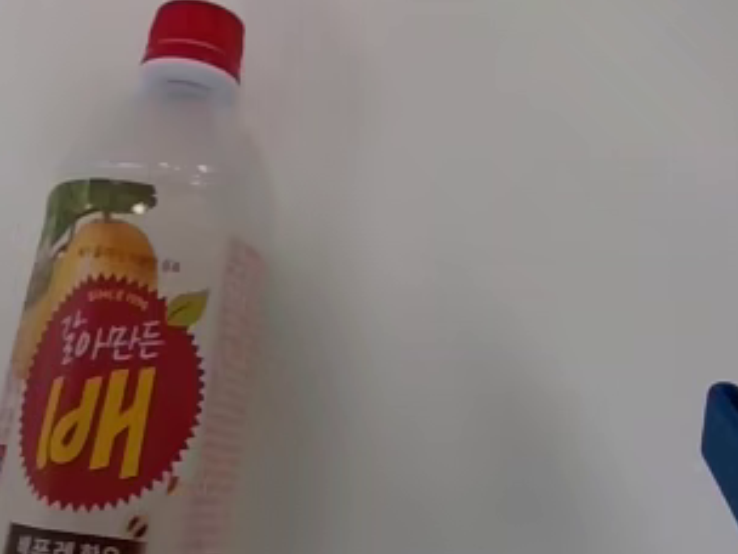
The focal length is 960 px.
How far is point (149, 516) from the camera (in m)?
0.235
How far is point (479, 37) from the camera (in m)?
0.334
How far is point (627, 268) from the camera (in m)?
0.288
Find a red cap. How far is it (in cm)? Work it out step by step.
Location: (178, 30)
Edges: (152, 27), (242, 44)
Size in the image = √((242 - 152)² + (44 - 27)²) = 92 px
Physical size ≈ 2.9 cm
Distance = focal length · physical size / size in the image = 960 · 2.9 / 92 = 30.3 cm
